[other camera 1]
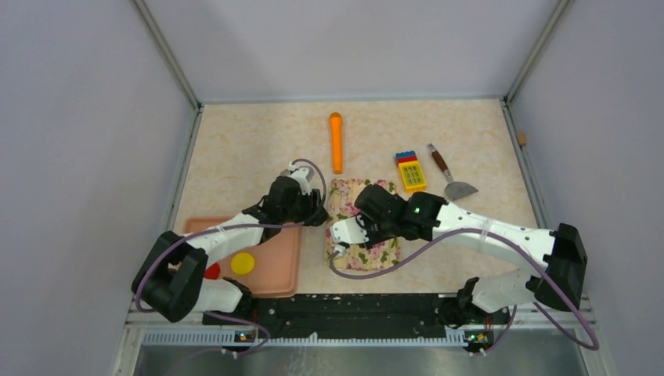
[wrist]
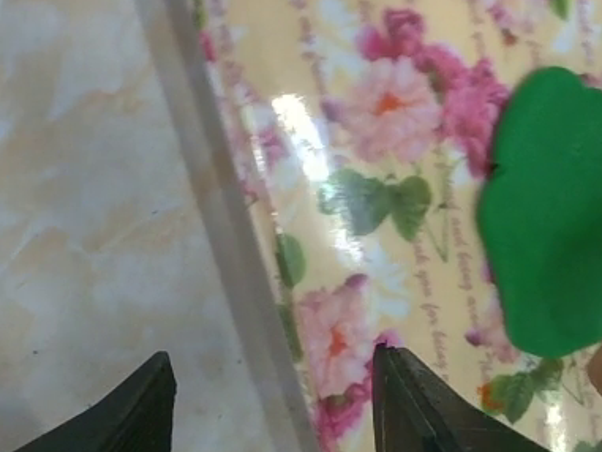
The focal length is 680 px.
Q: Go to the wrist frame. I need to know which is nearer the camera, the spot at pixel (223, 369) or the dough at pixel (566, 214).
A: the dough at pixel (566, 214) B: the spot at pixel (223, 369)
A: B
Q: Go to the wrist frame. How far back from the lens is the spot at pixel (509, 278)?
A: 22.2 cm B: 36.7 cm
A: A
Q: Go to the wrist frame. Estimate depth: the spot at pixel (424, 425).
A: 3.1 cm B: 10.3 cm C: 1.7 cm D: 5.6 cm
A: B
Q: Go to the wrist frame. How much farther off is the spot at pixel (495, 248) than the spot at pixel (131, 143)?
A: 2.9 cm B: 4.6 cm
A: B
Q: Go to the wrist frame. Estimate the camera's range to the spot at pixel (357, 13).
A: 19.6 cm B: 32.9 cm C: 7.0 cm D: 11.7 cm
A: A
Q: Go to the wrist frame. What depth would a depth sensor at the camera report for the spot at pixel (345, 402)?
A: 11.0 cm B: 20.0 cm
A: B
